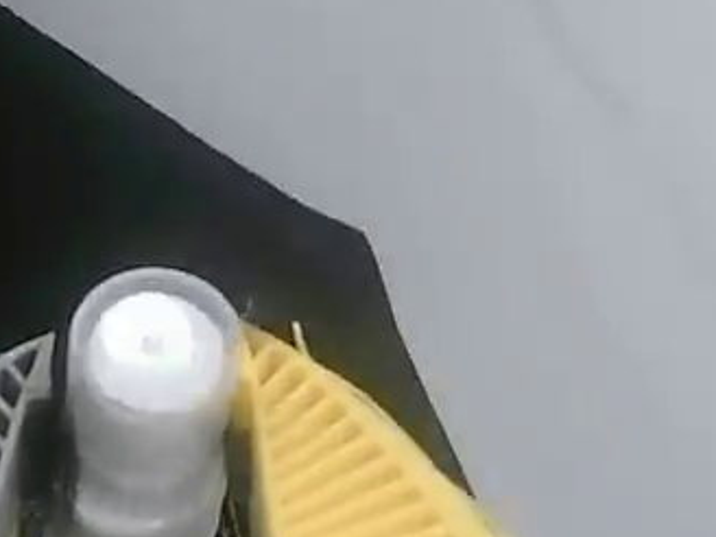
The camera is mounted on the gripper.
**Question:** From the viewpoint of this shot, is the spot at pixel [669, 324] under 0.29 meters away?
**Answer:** nope

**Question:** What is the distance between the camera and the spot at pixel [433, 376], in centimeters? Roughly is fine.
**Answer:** 77 centimeters

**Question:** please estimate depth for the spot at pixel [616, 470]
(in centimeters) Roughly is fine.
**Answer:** 71 centimeters

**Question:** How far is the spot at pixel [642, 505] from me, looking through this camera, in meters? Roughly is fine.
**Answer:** 0.70 meters

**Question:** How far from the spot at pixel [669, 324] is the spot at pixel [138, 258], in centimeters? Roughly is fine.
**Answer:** 37 centimeters

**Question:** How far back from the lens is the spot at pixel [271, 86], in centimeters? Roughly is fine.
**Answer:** 89 centimeters

